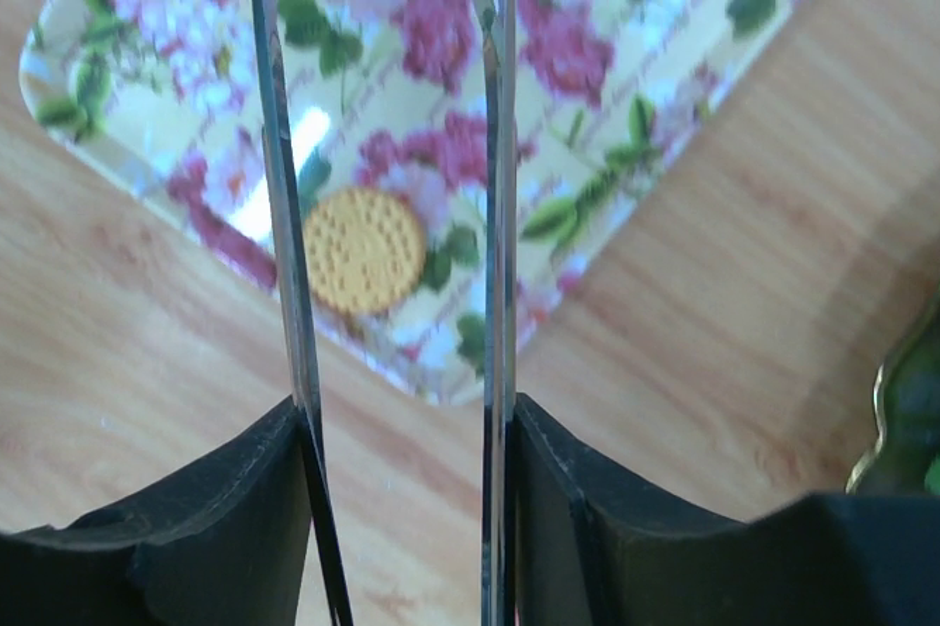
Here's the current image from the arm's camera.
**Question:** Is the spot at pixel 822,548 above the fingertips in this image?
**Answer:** no

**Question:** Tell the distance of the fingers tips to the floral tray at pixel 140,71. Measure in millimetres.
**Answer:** 173 mm

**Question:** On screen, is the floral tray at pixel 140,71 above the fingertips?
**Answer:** yes

